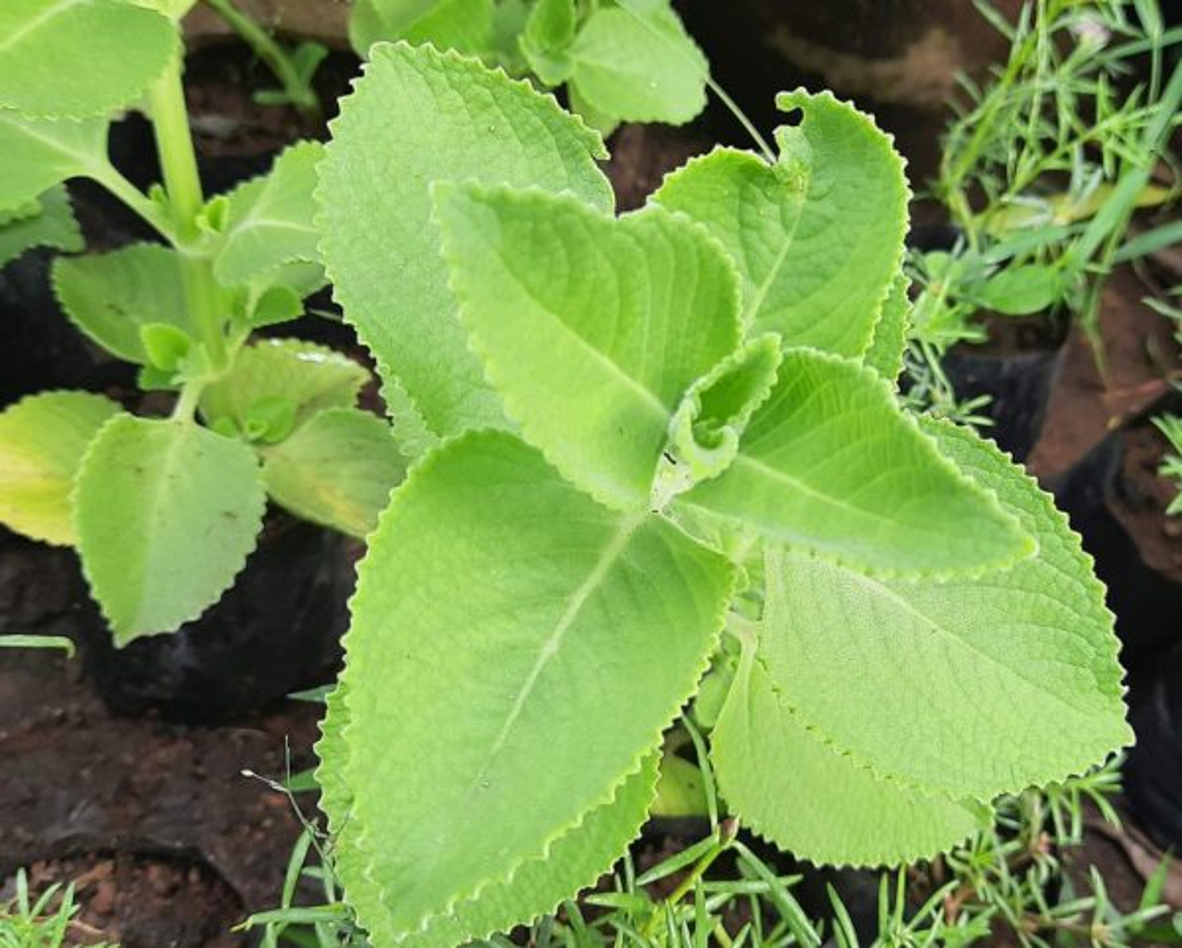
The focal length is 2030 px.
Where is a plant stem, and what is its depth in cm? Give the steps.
Location: (188, 205)
Endpoints: (164, 75), (215, 367)
Size in pixels = √((215 - 164)² + (367 - 75)²) = 296 px
Actual size ≈ 7.5 cm
Distance = focal length · actual size / size in pixels = 2030 · 7.5 / 296 = 51.4 cm
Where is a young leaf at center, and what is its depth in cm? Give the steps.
Location: (590, 324)
Endpoints: (471, 186), (664, 442)
Size in pixels = √((664 - 471)² + (442 - 186)²) = 321 px
Actual size ≈ 5.6 cm
Distance = focal length · actual size / size in pixels = 2030 · 5.6 / 321 = 35.4 cm
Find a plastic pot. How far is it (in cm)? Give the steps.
Location: (239, 635)
Endpoints: (109, 706), (351, 572)
Size in pixels = √((351 - 109)² + (706 - 572)²) = 277 px
Actual size ≈ 8.0 cm
Distance = focal length · actual size / size in pixels = 2030 · 8.0 / 277 = 58.6 cm
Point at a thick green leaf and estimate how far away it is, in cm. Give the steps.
Location: (507, 669)
Endpoints: (393, 925), (582, 495)
Size in pixels = √((582 - 393)² + (925 - 495)²) = 470 px
Actual size ≈ 8.5 cm
Distance = focal length · actual size / size in pixels = 2030 · 8.5 / 470 = 36.7 cm
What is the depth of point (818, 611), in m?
0.410
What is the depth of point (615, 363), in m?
0.363
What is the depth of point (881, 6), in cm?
79.0
